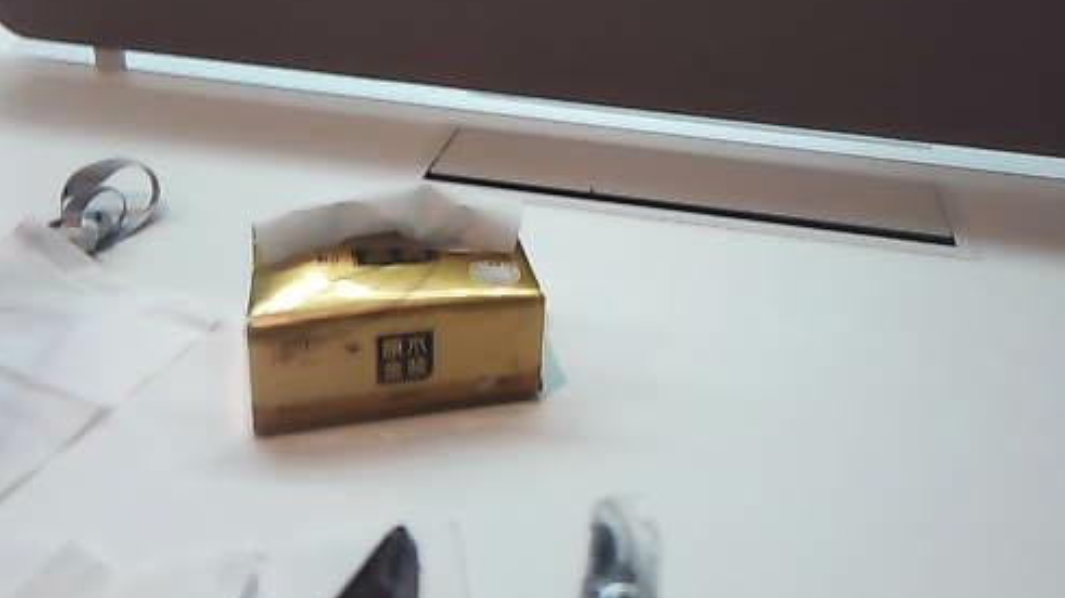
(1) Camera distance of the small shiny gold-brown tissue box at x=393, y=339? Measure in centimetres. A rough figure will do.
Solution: 45 centimetres
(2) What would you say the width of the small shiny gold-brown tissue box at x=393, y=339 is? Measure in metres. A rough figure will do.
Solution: 0.09 metres
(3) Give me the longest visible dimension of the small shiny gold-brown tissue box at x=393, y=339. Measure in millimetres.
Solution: 132 millimetres
